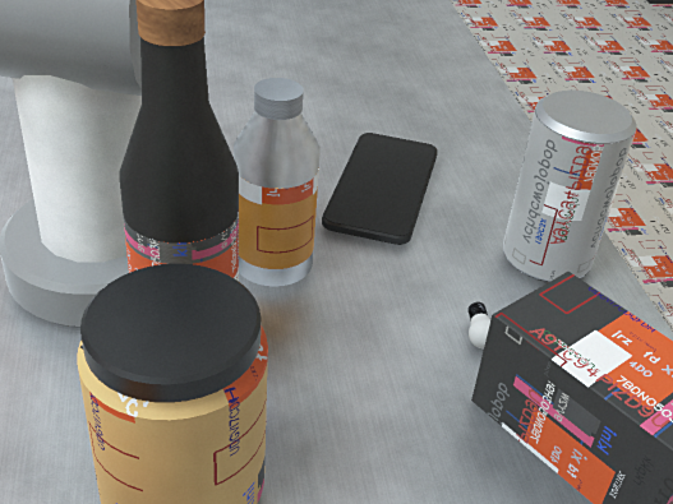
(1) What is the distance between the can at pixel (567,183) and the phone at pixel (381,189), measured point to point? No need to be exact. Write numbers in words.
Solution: seven inches
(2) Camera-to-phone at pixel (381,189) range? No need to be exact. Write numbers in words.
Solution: twenty-seven inches
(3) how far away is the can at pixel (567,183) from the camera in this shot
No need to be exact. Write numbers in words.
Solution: twenty-two inches
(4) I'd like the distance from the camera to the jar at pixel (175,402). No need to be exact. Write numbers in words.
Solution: fourteen inches
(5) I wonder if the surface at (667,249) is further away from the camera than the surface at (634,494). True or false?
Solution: true
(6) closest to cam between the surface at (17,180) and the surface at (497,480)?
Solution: the surface at (497,480)
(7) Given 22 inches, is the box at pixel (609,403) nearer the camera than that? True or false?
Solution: true
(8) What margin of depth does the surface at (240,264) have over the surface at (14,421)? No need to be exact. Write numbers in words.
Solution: four inches
